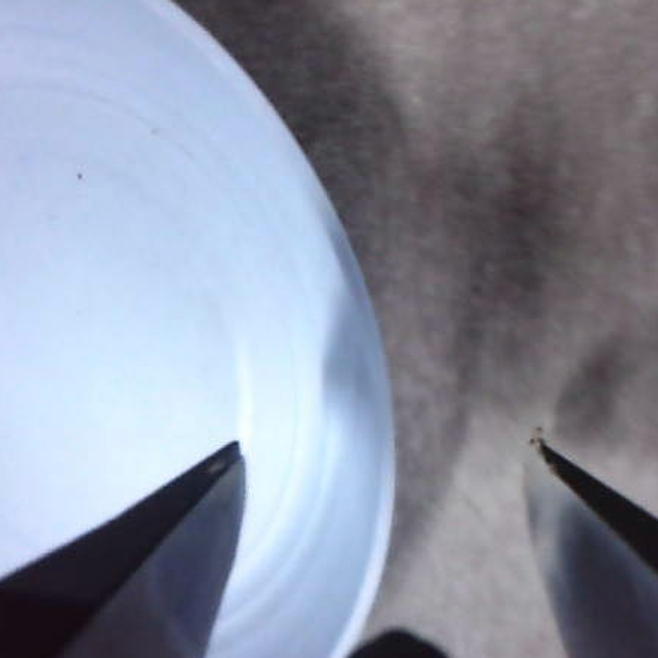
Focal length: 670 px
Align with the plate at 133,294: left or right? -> Hmm, left.
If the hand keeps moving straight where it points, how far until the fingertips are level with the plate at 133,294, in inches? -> Roughly 2.0in ahead of the tips.
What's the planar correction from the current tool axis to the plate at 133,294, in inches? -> Move the gripper 2.4in left and 0.8in up.
